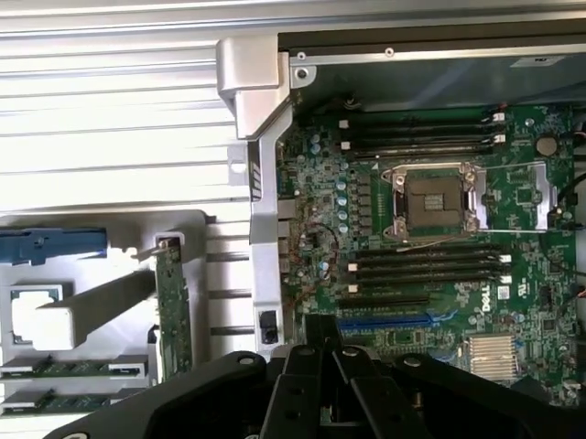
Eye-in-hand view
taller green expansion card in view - True.
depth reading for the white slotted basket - White slotted basket not visible.
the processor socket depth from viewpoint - 35.5 centimeters.
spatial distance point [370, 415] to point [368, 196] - 29.1 centimeters.
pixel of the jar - Not in frame.
